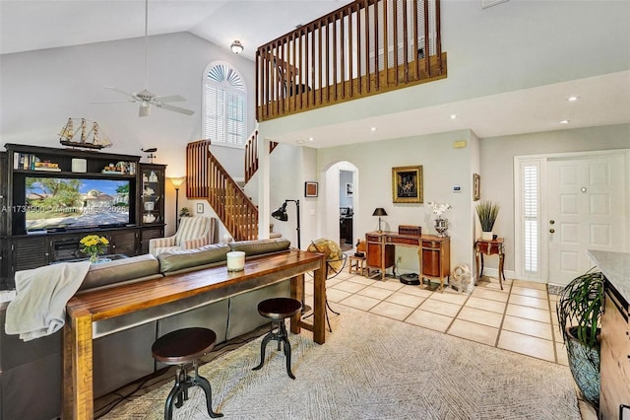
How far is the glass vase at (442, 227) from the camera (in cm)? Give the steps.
Endpoints: (441, 217), (441, 236)
Real span ≈ 30.1 cm
Span in pixels = 236 - 217 = 19 px
Focal length ≈ 280 px
Distance = focal length × real span / span in pixels = 280 × 30.1 / 19 = 443.6 cm
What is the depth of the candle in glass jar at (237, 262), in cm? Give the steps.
Endpoints: (236, 251), (236, 272)
Real span ≈ 15.8 cm
Span in pixels = 272 - 251 = 21 px
Distance = focal length × real span / span in pixels = 280 × 15.8 / 21 = 210.7 cm
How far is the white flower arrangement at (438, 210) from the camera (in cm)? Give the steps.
Endpoints: (427, 205), (451, 209)
Real span ≈ 39.2 cm
Span in pixels = √((451 - 427)² + (209 - 205)²) = 24 px
Distance = focal length × real span / span in pixels = 280 × 39.2 / 24 = 457.3 cm
